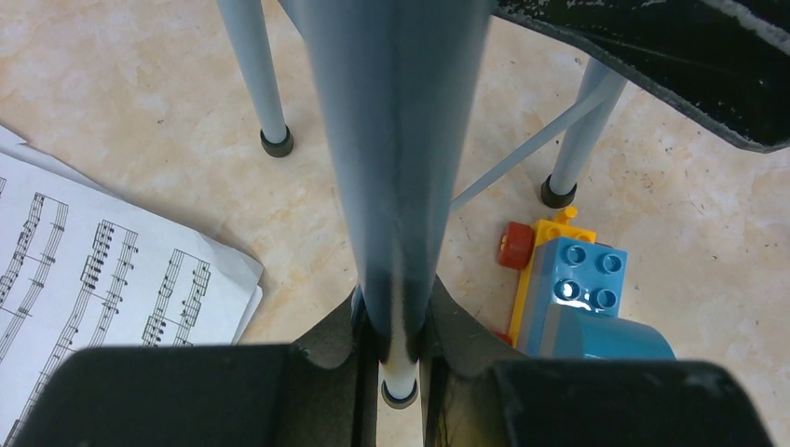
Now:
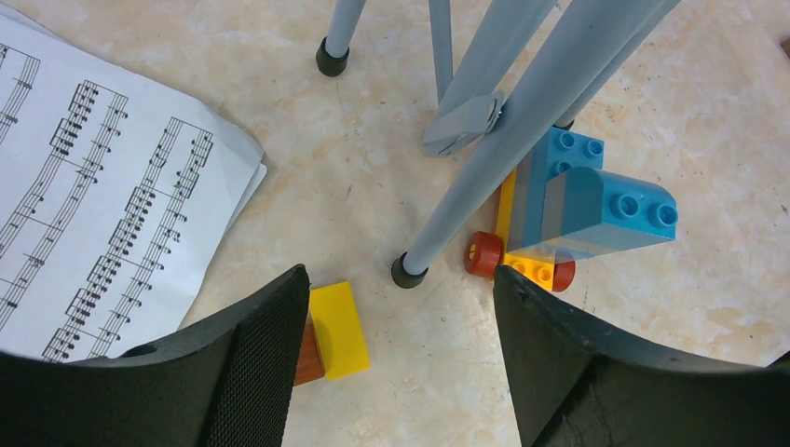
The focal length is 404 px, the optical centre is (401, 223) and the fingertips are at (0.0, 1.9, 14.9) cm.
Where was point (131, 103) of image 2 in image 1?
[141, 238]
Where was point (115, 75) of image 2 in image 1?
[126, 213]
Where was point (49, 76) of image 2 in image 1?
[76, 219]
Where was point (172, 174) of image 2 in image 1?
[179, 303]
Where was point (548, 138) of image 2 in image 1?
[556, 247]
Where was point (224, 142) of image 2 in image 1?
[221, 271]
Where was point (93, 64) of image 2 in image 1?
[109, 204]
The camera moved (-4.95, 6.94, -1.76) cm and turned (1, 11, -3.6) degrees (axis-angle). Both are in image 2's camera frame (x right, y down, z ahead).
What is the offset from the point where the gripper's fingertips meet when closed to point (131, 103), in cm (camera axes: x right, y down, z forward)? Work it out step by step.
Same point in image 1: (141, 238)
Lens distortion: small
Corrected for the turn = (141, 238) rotated by (-1, -11, 3.6) degrees = (13, 226)
Shift in y = 226 - 103 = 123 px
Pixels from centre = 226 - 223 = 3 px
Depth = (focal length · move down - pixels from centre · move ahead) / shift = (404 · 6.94 - 3 · (-1.76)) / 123 = (2803.76 - (-5.28)) / 123 = 2809.04 / 123 = 22.8 cm
Right of the camera ≈ -15.4 cm
Down from the camera ≈ -6.9 cm
Offset = (right, down, depth) - fingertips = (-15.4, -6.9, 22.8) - (0.0, 1.9, 14.9) = (-15.4, -8.8, 7.9) cm
If I closed now, would that point be between the fingertips? no
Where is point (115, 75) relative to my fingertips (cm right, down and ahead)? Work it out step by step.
Same point in image 1: (126, 213)
Lens distortion: small
Corrected for the turn = (126, 213) rotated by (-1, -11, 3.6) degrees = (-5, 196)
Shift in y = 196 - 75 = 121 px
Pixels from centre = 196 - 223 = -27 px
Depth = (focal length · move down - pixels from centre · move ahead) / shift = (404 · 6.94 - (-27) · (-1.76)) / 121 = (2803.76 - 47.52) / 121 = 2756.24 / 121 = 22.8 cm
Right of the camera ≈ -16.4 cm
Down from the camera ≈ -8.4 cm
Offset = (right, down, depth) - fingertips = (-16.4, -8.4, 22.8) - (0.0, 1.9, 14.9) = (-16.4, -10.3, 7.9) cm
If I closed now, would that point be between the fingertips? no
